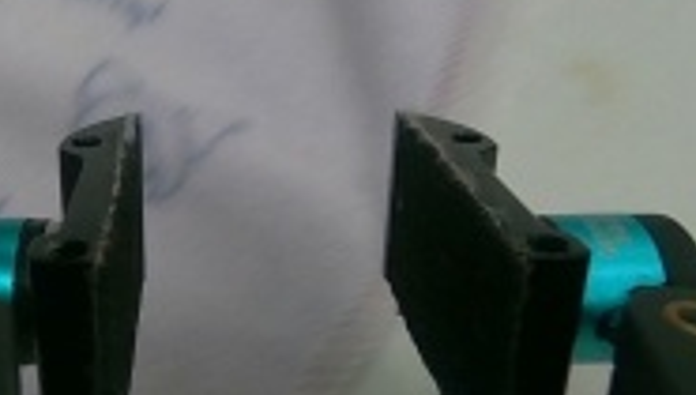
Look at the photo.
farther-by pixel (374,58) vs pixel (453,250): 6.8cm
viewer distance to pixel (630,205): 14.1cm
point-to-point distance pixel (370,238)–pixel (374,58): 3.8cm
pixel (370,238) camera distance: 13.5cm
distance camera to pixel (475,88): 15.1cm
